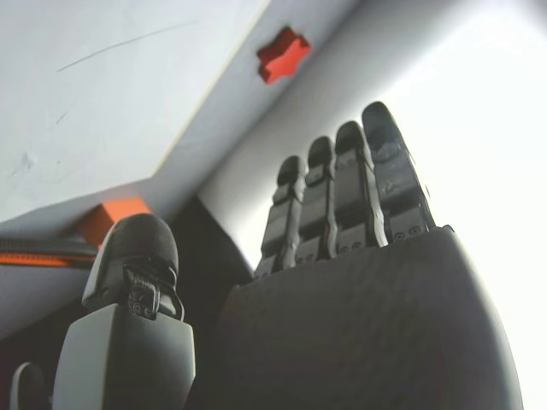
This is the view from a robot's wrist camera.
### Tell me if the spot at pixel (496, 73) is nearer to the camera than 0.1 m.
No.

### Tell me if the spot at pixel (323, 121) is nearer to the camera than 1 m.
Yes.

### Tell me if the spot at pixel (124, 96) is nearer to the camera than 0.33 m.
Yes.

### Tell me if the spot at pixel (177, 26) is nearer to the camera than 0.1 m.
No.

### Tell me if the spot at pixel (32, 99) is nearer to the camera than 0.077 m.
No.

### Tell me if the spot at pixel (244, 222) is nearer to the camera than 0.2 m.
No.

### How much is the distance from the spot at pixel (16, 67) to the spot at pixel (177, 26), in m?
My estimate is 0.089 m.

